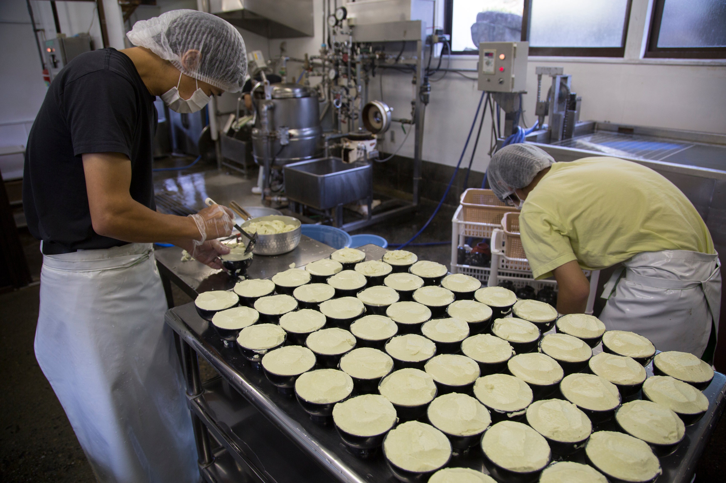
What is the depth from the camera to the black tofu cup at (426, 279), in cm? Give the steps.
Opposite edges: (409, 271), (447, 274)
Physical size parallel to the image plane ≈ 12.5 cm
Apparent size = √((447 − 409)² + (274 − 271)²) = 38 px
Focal length ≈ 440 px
Depth = focal length × physical size ÷ apparent size = 440 × 12.5 ÷ 38 = 144.7 cm
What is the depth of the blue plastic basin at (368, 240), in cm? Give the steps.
Opposite edges: (351, 241), (387, 241)
Physical size parallel to the image plane ≈ 24.7 cm
Apparent size = 387 − 351 = 36 px
Depth = focal length × physical size ÷ apparent size = 440 × 24.7 ÷ 36 = 301.9 cm
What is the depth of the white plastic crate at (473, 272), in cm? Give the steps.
Opposite edges: (451, 269), (489, 276)
Physical size parallel to the image plane ≈ 22.1 cm
Apparent size = √((489 − 451)² + (276 − 269)²) = 39 px
Depth = focal length × physical size ÷ apparent size = 440 × 22.1 ÷ 39 = 249.3 cm
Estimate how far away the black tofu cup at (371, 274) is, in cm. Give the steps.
Opposite edges: (354, 269), (392, 269)
Physical size parallel to the image plane ≈ 12.5 cm
Apparent size = 392 − 354 = 38 px
Depth = focal length × physical size ÷ apparent size = 440 × 12.5 ÷ 38 = 144.7 cm
